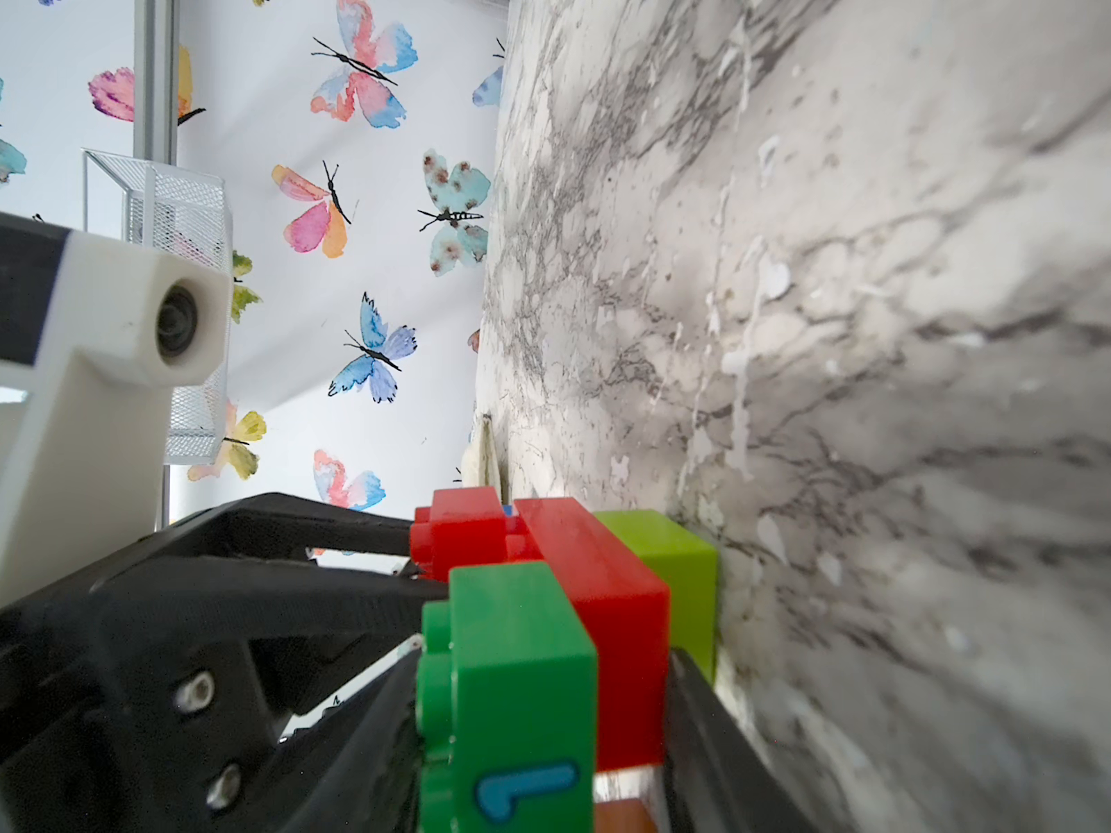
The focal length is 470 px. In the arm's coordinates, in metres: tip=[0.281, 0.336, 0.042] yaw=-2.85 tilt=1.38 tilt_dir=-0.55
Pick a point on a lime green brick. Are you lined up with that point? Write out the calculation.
Lime green brick: pixel (673, 550)
Going straight down, the gripper lands at: (538, 680)
Offset right in the picture ≈ 0.010 m
Offset up in the picture ≈ 0.024 m
Picture right, in the arm's axes = (cos(yaw), sin(yaw)) = (cos(-2.85), sin(-2.85)) = (-0.958, -0.287)
Picture up, in the arm's axes = (-sin(yaw), cos(yaw)) = (0.287, -0.958)
Move = offset right × picture right + offset up × picture up = 0.010 × (-0.958, -0.287) + 0.024 × (0.287, -0.958) = (-0.003, -0.026) m
Target = tip + move = (0.281, 0.336) + (-0.003, -0.026) = (0.278, 0.310) m
Distance to move = √((-0.003)² + (-0.026)²) = 0.026 m
Lined up (within 0.02 m)? 0.026 ≥ 0.02, so no
